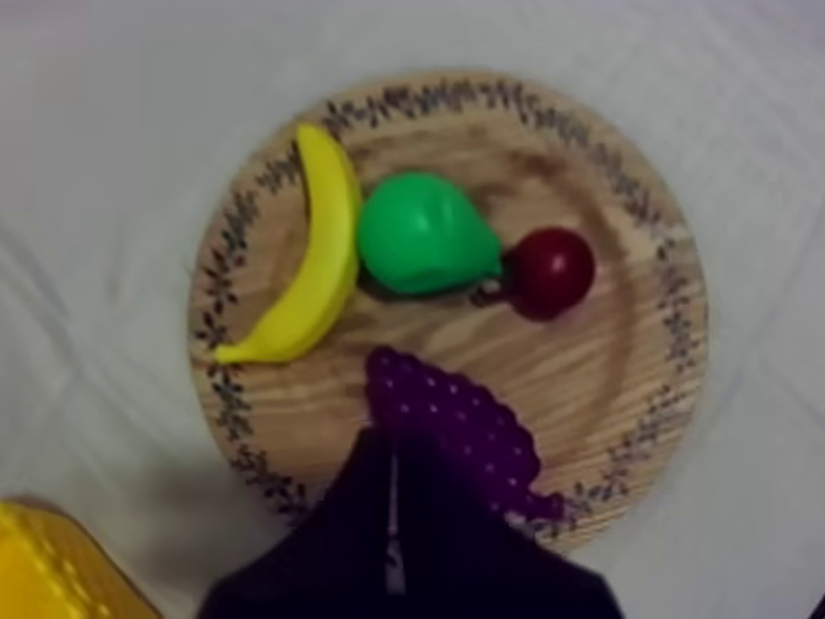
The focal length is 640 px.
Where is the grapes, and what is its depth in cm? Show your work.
Pixel: (458, 420)
Edges: (368, 359), (567, 505)
Size in the image = √((567 - 368)² + (505 - 359)²) = 247 px
Actual size ≈ 14.0 cm
Depth = focal length × actual size / size in the image = 640 × 14.0 / 247 = 36.3 cm
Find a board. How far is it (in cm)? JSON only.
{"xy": [646, 214], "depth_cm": 37.8}
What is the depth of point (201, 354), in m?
0.39
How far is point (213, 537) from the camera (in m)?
0.38
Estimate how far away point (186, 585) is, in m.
0.38
